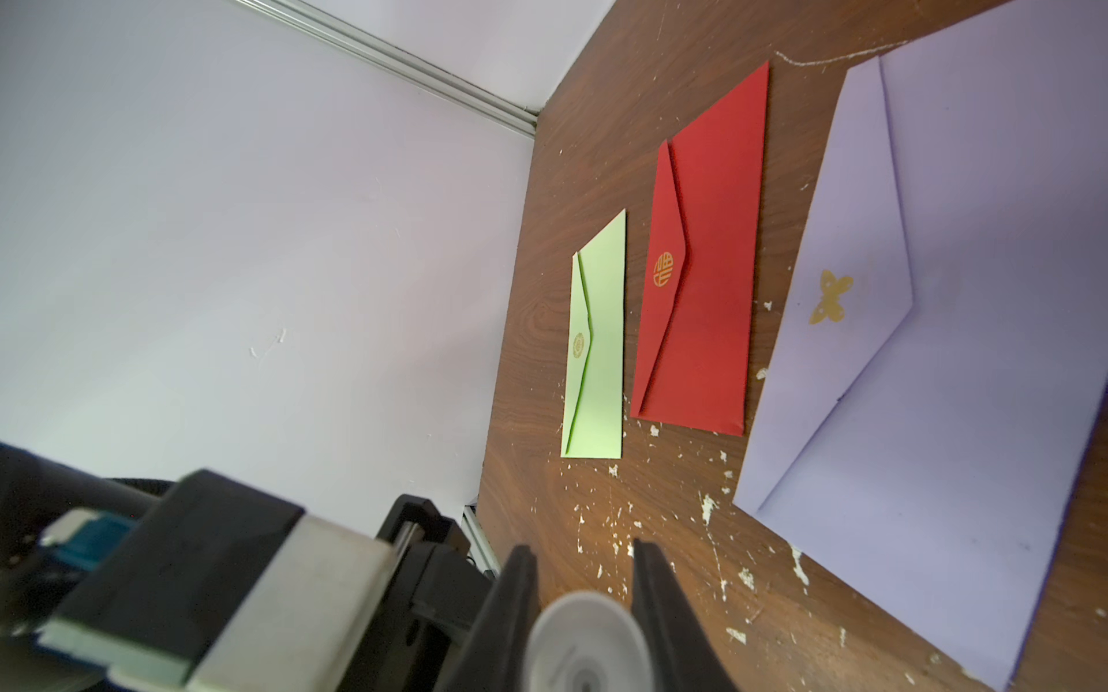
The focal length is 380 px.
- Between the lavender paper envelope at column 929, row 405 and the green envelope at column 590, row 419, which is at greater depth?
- The green envelope.
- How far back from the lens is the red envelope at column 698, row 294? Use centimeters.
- 30.2 cm.
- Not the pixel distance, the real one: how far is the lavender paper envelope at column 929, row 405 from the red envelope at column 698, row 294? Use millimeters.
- 163 mm.
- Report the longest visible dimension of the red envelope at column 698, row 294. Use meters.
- 0.250 m.
